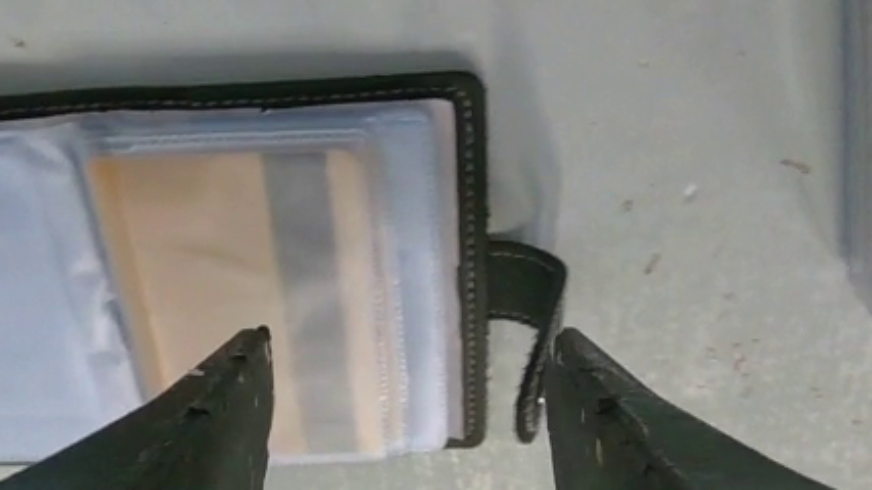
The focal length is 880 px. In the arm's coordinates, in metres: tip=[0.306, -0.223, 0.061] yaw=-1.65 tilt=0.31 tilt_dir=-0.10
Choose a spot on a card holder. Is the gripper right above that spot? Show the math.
Card holder: at (315, 168)
Going straight down, the gripper lands at: (405, 227)
Gap right in the image ≈ -0.017 m
Gap up in the image ≈ 0.016 m
Image right, in the arm's axes = (cos(yaw), sin(yaw)) = (cos(-1.65), sin(-1.65)) = (-0.079, -0.997)
Image up, in the arm's axes = (-sin(yaw), cos(yaw)) = (0.997, -0.079)
Move = gap right × image right + gap up × image up = -0.017 × (-0.079, -0.997) + 0.016 × (0.997, -0.079) = (0.017, 0.016) m
New position = tip + move = (0.306, -0.223) + (0.017, 0.016) = (0.323, -0.207) m
Length of the move = √(0.017² + 0.016²) = 0.023 m
Lined up (within 0.02 m)? 0.023 ≥ 0.02, so no
